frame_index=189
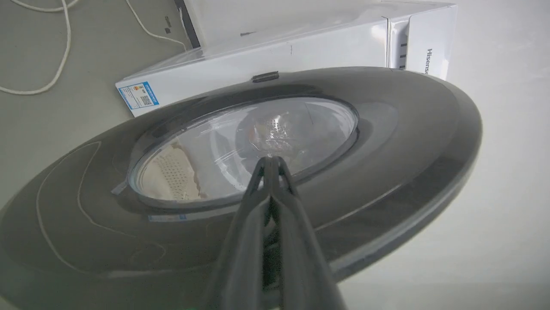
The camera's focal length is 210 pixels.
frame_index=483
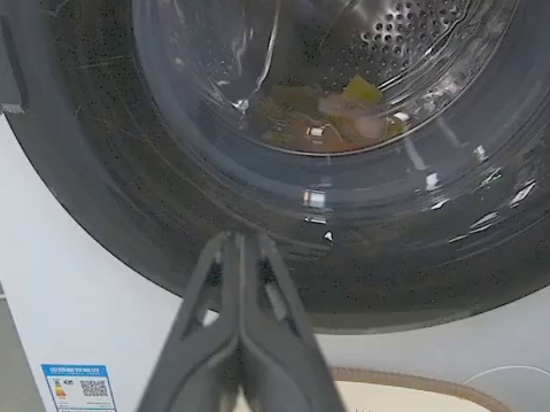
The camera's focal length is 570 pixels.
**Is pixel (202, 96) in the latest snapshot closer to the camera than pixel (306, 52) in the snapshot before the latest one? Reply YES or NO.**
YES

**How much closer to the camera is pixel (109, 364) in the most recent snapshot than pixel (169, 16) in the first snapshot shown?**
25.0 centimeters

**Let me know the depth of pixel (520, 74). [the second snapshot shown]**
43.3 centimeters

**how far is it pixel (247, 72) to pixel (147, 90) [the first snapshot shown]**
30.8 centimeters

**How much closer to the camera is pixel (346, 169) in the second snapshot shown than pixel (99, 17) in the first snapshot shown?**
7.8 centimeters

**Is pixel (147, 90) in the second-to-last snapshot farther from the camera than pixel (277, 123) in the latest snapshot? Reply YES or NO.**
YES

